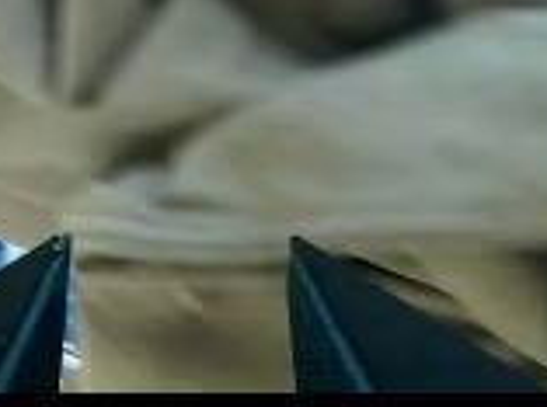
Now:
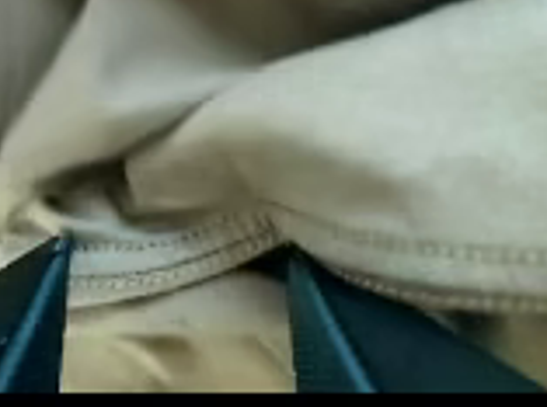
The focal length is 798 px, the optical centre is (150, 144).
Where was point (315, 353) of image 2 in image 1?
on the gripper
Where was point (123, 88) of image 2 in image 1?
[190, 61]
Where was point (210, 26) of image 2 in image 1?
[252, 25]
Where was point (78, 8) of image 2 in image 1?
[158, 4]
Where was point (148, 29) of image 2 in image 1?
[209, 23]
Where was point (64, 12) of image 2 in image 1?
[149, 8]
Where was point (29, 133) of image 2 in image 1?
[117, 90]
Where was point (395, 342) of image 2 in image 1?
on the gripper
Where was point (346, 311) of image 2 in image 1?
on the gripper
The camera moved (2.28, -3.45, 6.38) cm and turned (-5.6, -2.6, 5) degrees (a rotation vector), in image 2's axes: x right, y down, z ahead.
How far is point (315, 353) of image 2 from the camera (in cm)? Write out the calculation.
Match in image 1: it moves with the camera, so can't triangulate
Depth by eye ≈ 14.1 cm
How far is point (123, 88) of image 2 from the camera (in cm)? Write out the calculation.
Match in image 1: (190, 61)
Lens distortion: small
With the camera's turn undone = (190, 61) rotated by (5.6, 2.6, -5) degrees = (216, -24)
Shift in y = -24 - 88 = -112 px
Pixels from centre = -24 - 144 = -168 px
Depth = (focal length * move down - pixels from centre * move ahead) / shift = (798 * (-3.45) - (-168) * 6.38) / (-112) = (-2753.1 - (-1071.84)) / (-112) = -1681.26 / (-112) = 15.0 cm
